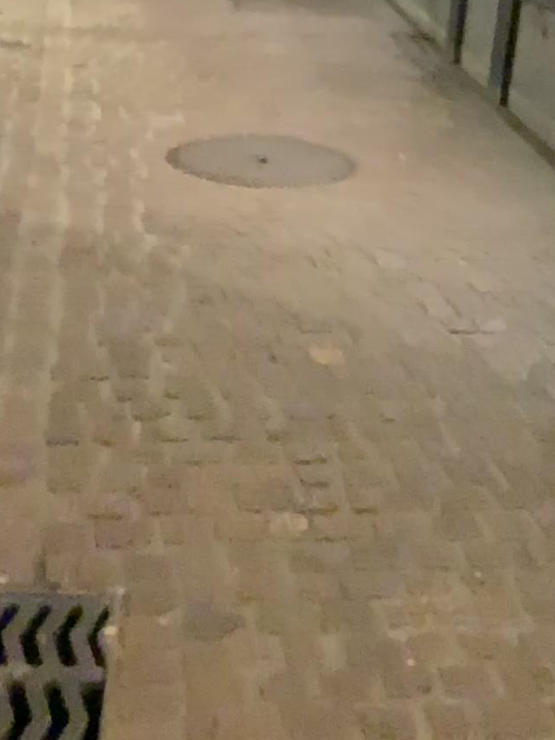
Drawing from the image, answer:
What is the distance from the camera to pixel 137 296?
3766 mm

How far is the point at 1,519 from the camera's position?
269 centimetres

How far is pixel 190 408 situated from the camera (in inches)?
124

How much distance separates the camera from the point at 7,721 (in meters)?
2.12

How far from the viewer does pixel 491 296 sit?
3.92 meters

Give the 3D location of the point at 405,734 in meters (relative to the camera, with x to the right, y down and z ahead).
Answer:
(0.19, 0.55, 2.10)

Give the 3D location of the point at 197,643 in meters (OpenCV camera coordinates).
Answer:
(-0.13, 0.46, 2.33)

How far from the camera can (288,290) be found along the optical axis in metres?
3.88

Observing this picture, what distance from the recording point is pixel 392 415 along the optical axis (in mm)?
3171

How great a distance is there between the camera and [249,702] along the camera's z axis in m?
2.18

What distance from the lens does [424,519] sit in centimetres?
274
